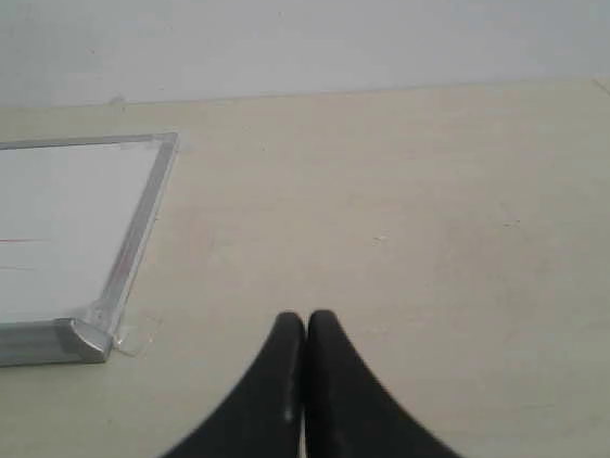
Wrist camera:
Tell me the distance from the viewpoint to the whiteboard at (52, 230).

43.5 cm.

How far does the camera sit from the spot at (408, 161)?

50.9 cm.

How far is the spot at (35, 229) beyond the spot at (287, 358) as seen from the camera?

34.4 cm.

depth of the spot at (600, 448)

27.2 cm.

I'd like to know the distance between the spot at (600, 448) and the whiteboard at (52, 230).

40.1 cm.

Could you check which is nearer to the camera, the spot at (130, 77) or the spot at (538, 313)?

The spot at (538, 313).

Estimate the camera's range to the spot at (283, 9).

60.6 cm.

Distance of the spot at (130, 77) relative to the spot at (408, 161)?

36.7 cm.

